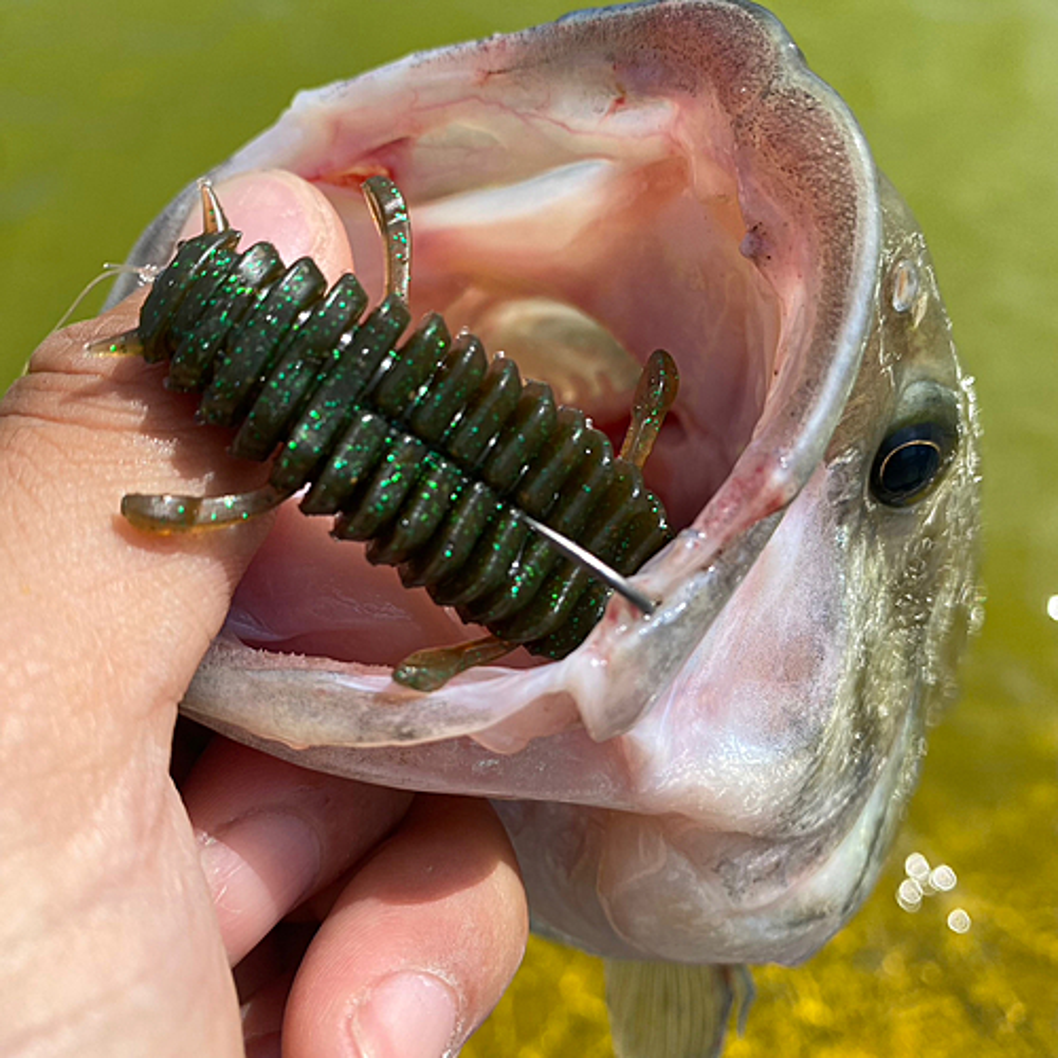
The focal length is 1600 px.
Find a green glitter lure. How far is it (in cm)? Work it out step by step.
Position in the image: (405, 439)
Opposite edges: (155, 282), (650, 604)
Span in the image = √((650 - 155)² + (604 - 282)²) = 591 px
Actual span ≈ 5.6 cm
Depth = focal length × actual span / span in the image = 1600 × 5.6 / 591 = 15.2 cm
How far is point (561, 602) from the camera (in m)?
0.157
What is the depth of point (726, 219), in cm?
17.6
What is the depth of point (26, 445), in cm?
15.5
